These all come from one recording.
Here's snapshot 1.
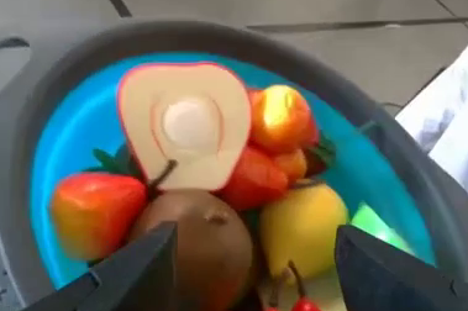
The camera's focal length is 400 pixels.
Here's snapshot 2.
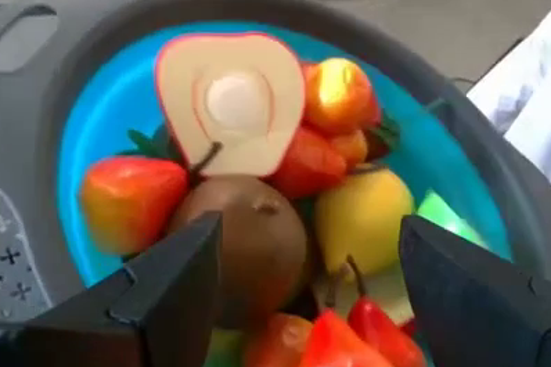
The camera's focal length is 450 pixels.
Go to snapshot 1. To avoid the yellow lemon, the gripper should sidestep left.
